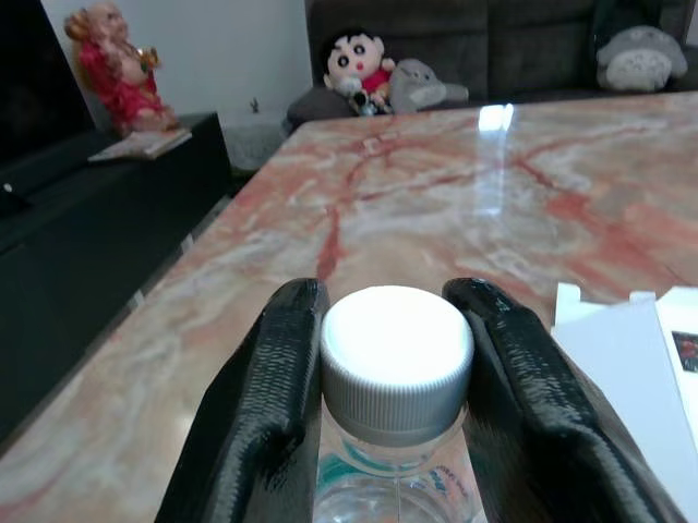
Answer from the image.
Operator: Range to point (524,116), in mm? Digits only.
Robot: 703
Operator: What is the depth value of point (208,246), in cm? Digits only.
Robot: 43.5
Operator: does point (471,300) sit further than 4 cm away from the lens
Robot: yes
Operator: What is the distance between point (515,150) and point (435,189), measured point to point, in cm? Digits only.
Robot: 15.1
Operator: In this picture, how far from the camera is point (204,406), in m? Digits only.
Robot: 0.064
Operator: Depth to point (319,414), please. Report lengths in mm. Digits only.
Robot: 74
